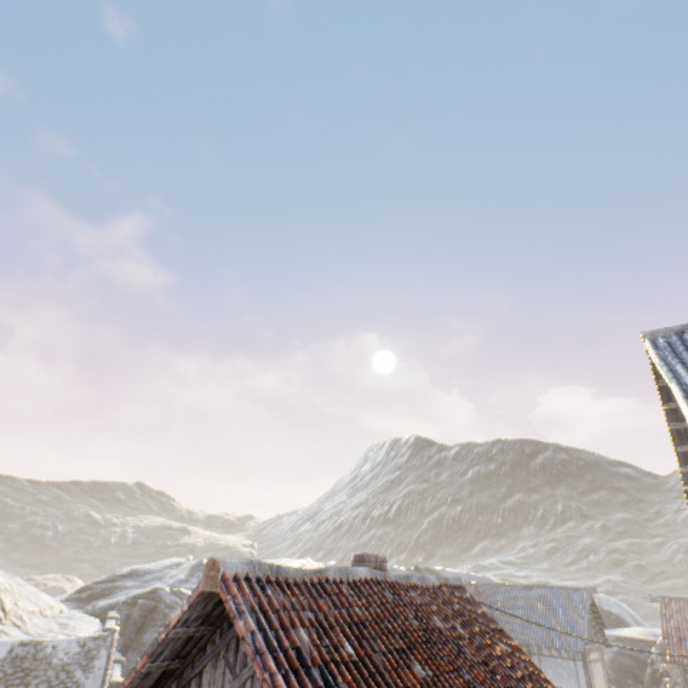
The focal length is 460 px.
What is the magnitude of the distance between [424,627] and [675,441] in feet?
18.4

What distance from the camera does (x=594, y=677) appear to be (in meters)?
27.3

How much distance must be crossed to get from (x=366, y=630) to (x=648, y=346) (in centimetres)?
654

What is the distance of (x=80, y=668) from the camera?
2037 centimetres

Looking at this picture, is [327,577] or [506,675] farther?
[506,675]

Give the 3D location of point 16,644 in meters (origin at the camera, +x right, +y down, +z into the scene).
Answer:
(-13.53, 12.27, 18.42)

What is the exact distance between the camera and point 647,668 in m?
34.5

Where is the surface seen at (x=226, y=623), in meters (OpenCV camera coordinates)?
(-1.43, 3.30, 5.49)

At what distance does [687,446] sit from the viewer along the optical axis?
8.71 metres

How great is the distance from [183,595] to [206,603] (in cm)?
3278

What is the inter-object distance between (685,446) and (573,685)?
26048 millimetres

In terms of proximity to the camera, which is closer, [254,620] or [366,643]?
[254,620]

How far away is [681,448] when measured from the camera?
8759mm

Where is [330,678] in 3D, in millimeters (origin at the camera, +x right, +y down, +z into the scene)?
(-170, 3388, 4795)

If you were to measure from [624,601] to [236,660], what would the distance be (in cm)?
7690

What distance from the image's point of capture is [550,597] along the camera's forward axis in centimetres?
3026

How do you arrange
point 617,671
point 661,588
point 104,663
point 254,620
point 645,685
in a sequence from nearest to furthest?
point 254,620 → point 104,663 → point 645,685 → point 617,671 → point 661,588

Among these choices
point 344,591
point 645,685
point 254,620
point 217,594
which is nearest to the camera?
point 254,620

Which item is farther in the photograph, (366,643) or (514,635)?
(514,635)

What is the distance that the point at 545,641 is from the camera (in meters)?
28.1

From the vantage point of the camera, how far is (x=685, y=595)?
67068mm

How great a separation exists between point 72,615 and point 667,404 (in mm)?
36803

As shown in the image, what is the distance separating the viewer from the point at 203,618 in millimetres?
5330
